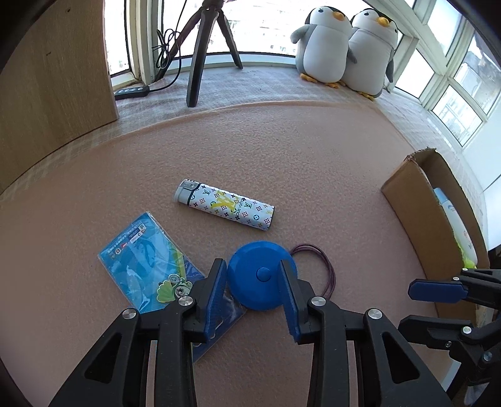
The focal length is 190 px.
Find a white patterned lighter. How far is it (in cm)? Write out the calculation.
Location: (228, 205)
Edge pixels: (177, 188), (271, 219)
Apparent span = √((271 − 177)² + (219 − 188)²) = 99 px
Real span ≈ 8.1 cm
Distance = focal length × real span / apparent span = 190 × 8.1 / 99 = 15.5 cm
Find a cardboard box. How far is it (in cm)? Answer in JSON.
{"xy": [407, 190], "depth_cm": 16.5}
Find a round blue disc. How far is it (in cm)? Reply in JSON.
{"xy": [253, 267], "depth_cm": 12.5}
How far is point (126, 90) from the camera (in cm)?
22.7
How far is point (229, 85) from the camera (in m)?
0.278
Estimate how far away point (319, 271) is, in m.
0.146
